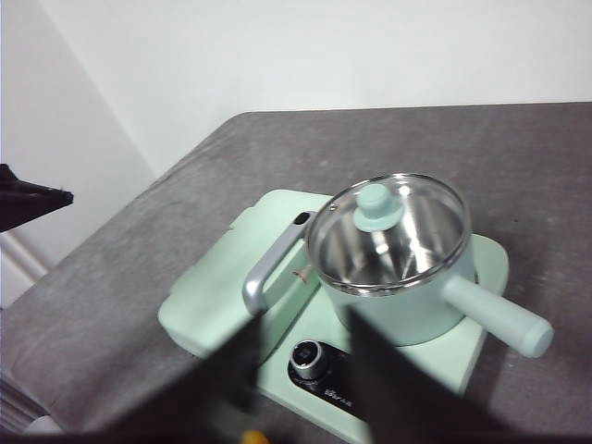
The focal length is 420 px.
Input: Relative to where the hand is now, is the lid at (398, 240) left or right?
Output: Should be right.
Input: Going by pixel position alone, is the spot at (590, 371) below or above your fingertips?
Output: The spot at (590, 371) appears below the fingertips in the photo.
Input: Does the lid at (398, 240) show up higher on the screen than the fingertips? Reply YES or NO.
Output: YES.
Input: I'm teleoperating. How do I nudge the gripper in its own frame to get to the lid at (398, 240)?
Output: You'd move 8.6 centimetres to the right, 8.2 centimetres down and 24.2 centimetres forward.
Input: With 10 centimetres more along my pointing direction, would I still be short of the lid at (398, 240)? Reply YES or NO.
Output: YES
